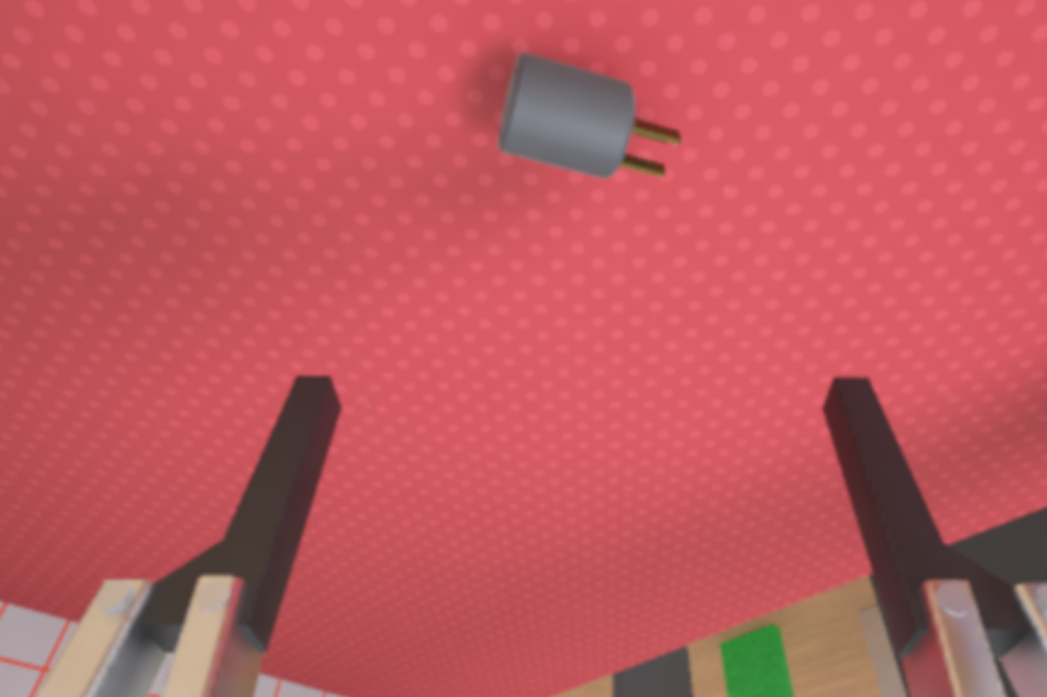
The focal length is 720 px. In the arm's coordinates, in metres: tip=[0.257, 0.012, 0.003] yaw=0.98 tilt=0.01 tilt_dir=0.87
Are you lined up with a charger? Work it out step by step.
Charger: pixel (575, 120)
Where the gripper would land: (577, 147)
Gap right in the image: about -0.001 m
Gap up in the image: about 0.007 m
Image right, in the arm's axes = (cos(yaw), sin(yaw)) = (cos(0.98), sin(0.98)) = (0.557, 0.830)
Image up, in the arm's axes = (-sin(yaw), cos(yaw)) = (-0.830, 0.557)
Move = gap right * image right + gap up * image up = -0.001 * (0.557, 0.830) + 0.007 * (-0.830, 0.557) = (-0.006, 0.003) m
New position = tip + move = (0.257, 0.012) + (-0.006, 0.003) = (0.251, 0.015) m
Length of the move = sqrt((-0.006)^2 + 0.003^2) = 0.007 m
Lined up (within 0.02 m)? 0.007 < 0.02, so yes
